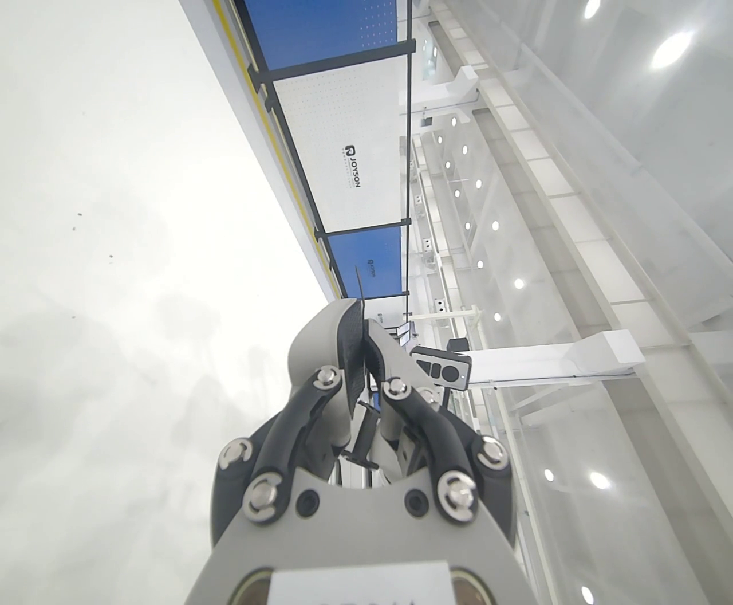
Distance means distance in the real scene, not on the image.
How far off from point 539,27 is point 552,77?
34.83 inches

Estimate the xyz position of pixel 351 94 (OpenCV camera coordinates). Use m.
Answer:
(-0.080, -1.511, 1.717)

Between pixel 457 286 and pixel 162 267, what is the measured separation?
253.42 inches

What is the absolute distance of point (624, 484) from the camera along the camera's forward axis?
121.01 inches

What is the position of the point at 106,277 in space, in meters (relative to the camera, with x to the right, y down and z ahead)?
(-0.182, -0.030, 0.180)

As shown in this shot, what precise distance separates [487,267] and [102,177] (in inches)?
255.31

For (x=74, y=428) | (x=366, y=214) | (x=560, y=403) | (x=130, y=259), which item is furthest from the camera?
(x=560, y=403)

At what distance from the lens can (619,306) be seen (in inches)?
134.55

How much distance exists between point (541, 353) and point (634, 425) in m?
1.33

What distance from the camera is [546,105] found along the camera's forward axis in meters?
4.34

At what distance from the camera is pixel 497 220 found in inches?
210.92

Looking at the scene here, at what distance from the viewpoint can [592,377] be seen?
131.32 inches

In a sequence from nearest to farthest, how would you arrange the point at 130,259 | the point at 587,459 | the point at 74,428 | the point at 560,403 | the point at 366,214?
1. the point at 74,428
2. the point at 130,259
3. the point at 366,214
4. the point at 587,459
5. the point at 560,403

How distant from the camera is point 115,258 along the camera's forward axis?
0.19 m

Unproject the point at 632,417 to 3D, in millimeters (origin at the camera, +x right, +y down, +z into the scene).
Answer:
(3418, 1239, 3198)

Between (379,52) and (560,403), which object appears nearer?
(379,52)

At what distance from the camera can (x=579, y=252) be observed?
149.53 inches

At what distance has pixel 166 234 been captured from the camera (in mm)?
234

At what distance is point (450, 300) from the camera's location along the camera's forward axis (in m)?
6.06

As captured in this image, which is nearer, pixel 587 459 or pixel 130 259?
pixel 130 259

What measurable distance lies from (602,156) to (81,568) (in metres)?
5.52

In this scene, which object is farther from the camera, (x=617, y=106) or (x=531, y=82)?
(x=531, y=82)

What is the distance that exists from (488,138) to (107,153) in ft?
23.16
